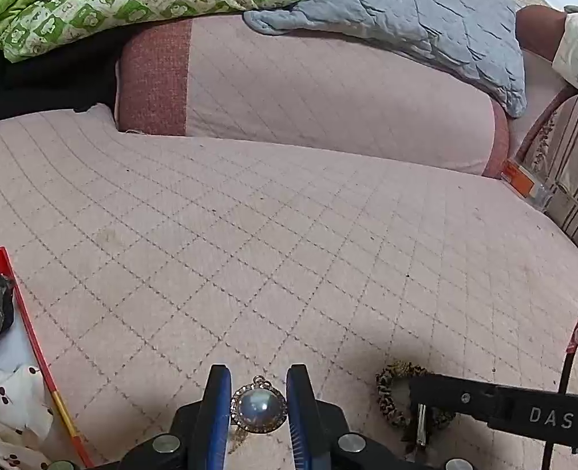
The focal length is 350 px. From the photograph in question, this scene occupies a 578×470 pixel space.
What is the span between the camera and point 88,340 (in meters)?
0.18

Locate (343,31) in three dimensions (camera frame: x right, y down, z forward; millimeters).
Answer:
(93, -335, 506)

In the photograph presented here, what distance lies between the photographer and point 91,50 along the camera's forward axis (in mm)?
412

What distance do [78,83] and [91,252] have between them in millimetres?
361

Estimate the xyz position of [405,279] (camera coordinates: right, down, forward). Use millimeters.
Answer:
(110, 39, 318)

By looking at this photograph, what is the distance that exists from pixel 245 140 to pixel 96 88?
25.6 cm

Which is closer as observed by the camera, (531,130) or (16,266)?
(16,266)

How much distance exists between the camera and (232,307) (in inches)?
9.33

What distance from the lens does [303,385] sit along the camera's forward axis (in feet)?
0.34

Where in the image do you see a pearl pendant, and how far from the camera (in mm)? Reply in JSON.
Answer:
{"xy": [260, 410], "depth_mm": 113}

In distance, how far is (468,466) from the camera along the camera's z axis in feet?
0.20

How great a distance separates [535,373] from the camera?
0.862ft

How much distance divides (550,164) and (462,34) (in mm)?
355

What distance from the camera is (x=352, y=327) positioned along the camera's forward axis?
252 millimetres

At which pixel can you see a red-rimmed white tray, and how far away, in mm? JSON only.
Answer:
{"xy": [16, 343], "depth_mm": 155}

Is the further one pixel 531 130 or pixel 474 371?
pixel 531 130

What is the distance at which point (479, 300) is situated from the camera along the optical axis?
1.076 feet

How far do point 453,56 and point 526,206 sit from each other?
0.34m

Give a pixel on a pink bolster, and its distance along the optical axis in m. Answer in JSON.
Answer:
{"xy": [320, 91], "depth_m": 0.519}

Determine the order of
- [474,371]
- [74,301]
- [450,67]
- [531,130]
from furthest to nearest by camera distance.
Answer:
[531,130], [450,67], [474,371], [74,301]

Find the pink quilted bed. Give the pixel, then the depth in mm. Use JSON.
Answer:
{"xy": [262, 257], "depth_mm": 287}
